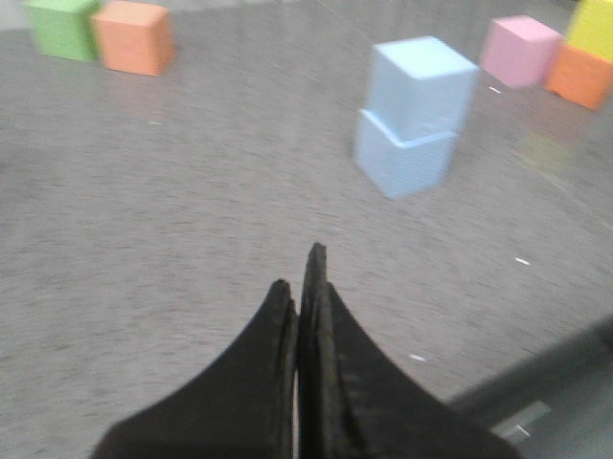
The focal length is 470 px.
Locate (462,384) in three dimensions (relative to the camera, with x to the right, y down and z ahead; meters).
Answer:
(0.100, 0.114, 0.305)

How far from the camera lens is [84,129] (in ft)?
1.557

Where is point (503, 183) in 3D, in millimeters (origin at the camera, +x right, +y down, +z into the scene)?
(191, -25, 461)

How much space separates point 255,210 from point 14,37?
1.444 feet

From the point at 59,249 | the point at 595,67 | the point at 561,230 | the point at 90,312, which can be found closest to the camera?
the point at 90,312

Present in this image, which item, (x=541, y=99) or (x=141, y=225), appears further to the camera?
(x=541, y=99)

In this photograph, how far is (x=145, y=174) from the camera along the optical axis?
0.432 meters

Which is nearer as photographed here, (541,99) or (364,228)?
(364,228)

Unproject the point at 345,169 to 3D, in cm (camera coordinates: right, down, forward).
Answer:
(3.7, -3.8, 45.7)

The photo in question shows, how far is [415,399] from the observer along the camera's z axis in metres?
0.069

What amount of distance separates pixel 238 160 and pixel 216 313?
0.175 m

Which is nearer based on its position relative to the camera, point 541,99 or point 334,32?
point 541,99

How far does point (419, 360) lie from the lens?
1.033 ft

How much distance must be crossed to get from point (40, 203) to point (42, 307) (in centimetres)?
11.0

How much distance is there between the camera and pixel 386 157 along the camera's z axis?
41.3 centimetres

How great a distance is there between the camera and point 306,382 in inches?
3.91

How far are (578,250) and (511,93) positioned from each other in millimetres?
269

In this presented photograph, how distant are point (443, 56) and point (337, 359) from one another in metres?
0.351

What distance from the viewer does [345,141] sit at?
1.619 feet

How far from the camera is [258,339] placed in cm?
8.9

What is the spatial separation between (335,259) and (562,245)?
0.650ft

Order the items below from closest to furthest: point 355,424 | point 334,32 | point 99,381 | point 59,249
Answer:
point 355,424
point 99,381
point 59,249
point 334,32

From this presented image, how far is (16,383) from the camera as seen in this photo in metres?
0.285
